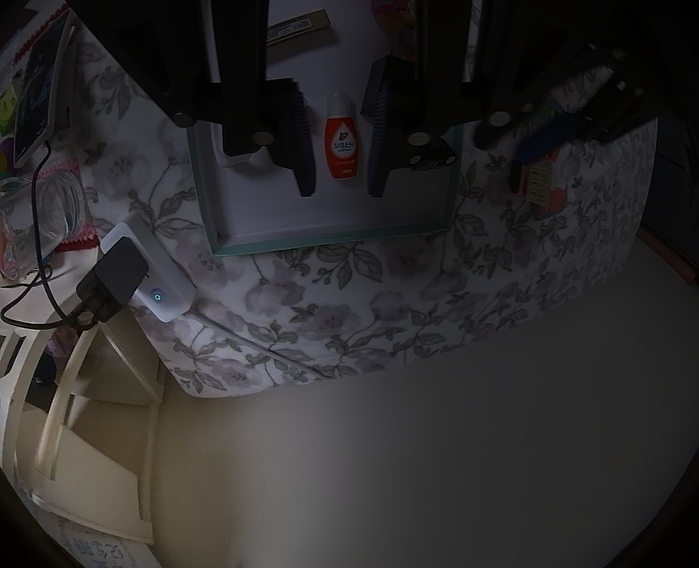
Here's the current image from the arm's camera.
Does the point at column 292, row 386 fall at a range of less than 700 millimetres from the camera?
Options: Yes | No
Yes
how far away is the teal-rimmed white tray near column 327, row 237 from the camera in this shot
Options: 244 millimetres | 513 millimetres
244 millimetres
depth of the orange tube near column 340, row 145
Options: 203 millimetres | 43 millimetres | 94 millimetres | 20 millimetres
203 millimetres
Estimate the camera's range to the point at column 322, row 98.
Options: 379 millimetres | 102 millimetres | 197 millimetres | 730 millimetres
197 millimetres
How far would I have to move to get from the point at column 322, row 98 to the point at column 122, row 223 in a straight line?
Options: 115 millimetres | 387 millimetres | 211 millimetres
211 millimetres
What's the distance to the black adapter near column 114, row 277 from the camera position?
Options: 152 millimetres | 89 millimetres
152 millimetres
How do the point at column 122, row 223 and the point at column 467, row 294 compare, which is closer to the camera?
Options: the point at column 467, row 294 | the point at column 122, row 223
the point at column 122, row 223
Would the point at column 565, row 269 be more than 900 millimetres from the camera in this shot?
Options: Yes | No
No
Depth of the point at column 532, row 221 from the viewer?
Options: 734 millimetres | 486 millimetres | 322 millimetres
322 millimetres
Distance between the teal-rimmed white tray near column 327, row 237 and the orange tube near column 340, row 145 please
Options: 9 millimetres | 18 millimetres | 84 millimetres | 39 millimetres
84 millimetres
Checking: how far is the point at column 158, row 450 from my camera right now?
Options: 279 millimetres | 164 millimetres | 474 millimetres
279 millimetres
